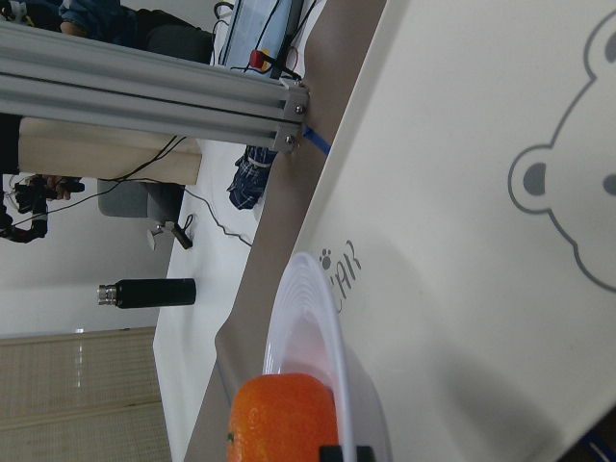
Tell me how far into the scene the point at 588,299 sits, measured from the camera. 207 mm.
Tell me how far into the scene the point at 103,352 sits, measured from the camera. 2154 mm.
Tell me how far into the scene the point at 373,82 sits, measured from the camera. 353 mm.
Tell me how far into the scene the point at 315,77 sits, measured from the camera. 432 mm.
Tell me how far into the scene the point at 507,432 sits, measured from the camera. 241 mm.
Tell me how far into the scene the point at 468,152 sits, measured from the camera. 272 mm.
